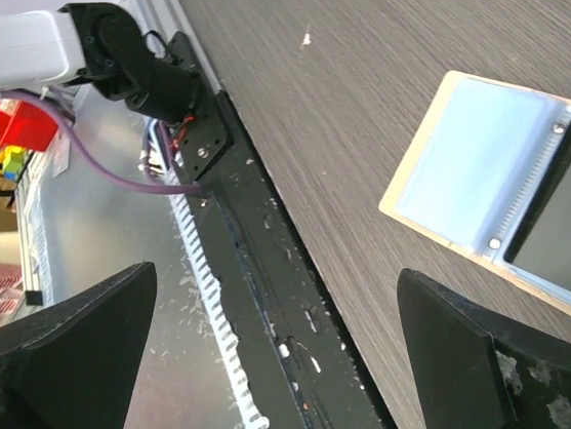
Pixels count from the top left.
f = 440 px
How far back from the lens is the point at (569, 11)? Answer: about 25.5 centimeters
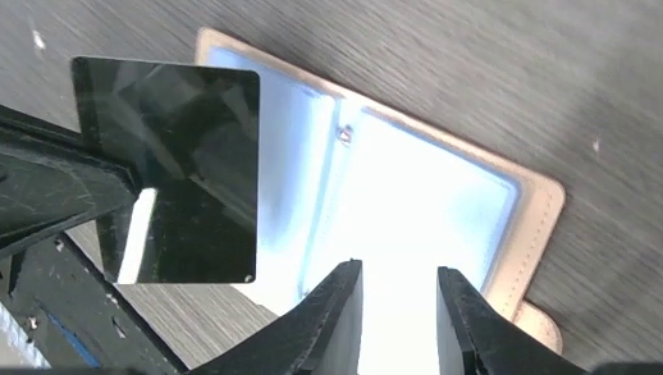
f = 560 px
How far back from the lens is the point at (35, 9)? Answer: about 32.4 centimeters
